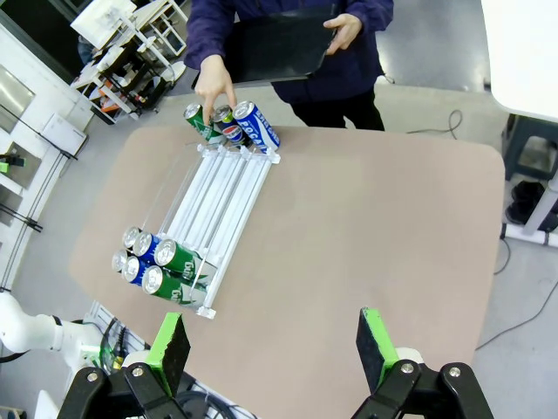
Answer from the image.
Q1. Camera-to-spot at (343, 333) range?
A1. 0.49m

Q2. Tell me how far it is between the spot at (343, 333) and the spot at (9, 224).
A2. 4.52m

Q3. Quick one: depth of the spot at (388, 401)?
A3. 0.08m

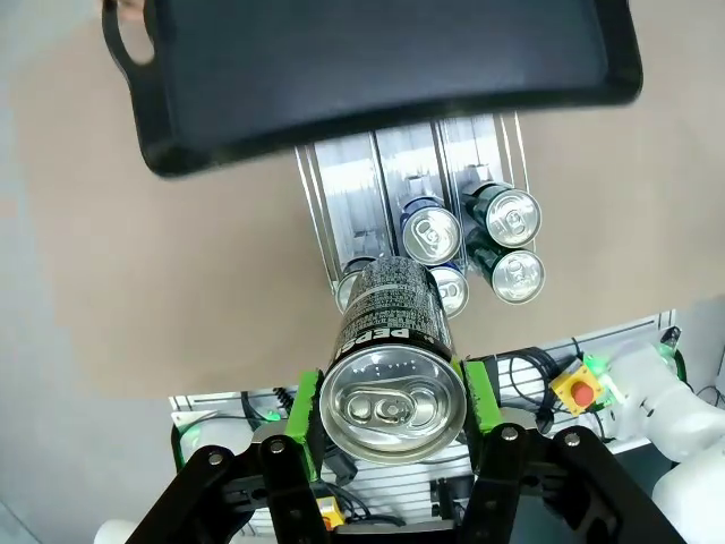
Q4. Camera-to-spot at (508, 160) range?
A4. 0.46m

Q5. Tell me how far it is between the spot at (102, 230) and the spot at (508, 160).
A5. 0.56m

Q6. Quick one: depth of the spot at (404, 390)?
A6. 0.12m

